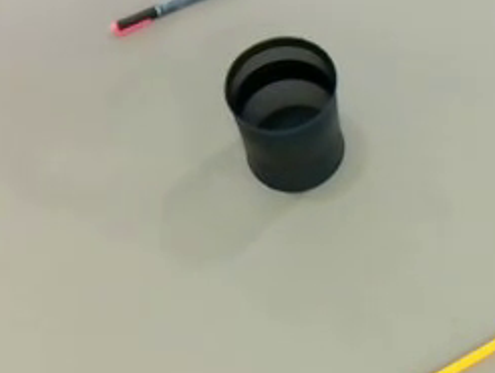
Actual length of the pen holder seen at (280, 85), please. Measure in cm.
around 12.3cm
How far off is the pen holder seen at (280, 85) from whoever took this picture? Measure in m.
Around 0.565m.
